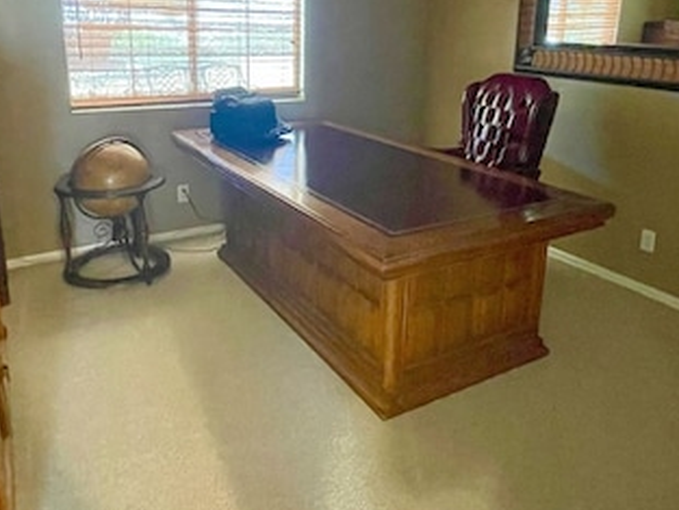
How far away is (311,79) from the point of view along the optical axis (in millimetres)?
3697

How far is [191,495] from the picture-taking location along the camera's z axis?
5.92 feet

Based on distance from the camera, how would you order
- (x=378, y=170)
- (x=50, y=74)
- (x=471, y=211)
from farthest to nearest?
(x=50, y=74)
(x=378, y=170)
(x=471, y=211)

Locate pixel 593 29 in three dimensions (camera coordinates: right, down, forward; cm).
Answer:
(142, -127, 290)

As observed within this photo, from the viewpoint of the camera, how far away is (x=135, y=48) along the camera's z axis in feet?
10.1

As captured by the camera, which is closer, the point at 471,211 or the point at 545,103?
the point at 471,211

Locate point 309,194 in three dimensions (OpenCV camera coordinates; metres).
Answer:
(-0.12, -0.25, 2.12)

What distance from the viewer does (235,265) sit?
323 centimetres

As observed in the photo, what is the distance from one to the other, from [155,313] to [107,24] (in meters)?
1.66

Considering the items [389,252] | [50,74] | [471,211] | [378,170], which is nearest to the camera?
[389,252]

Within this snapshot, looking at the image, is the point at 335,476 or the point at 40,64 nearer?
the point at 335,476

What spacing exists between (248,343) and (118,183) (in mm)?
1095

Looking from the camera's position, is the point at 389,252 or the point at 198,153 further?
the point at 198,153

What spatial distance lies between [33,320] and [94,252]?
62cm

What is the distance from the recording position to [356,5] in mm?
3661

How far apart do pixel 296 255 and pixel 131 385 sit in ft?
2.86

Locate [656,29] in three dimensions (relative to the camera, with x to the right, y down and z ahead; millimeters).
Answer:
(1603, -1155, 2632)

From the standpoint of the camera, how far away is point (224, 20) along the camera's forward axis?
3270 millimetres

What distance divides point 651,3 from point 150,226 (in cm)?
314

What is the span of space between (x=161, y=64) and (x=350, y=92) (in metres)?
1.37

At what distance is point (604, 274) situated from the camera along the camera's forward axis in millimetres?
3269

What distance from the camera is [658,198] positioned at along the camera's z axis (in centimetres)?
288

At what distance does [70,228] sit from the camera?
10.2 ft
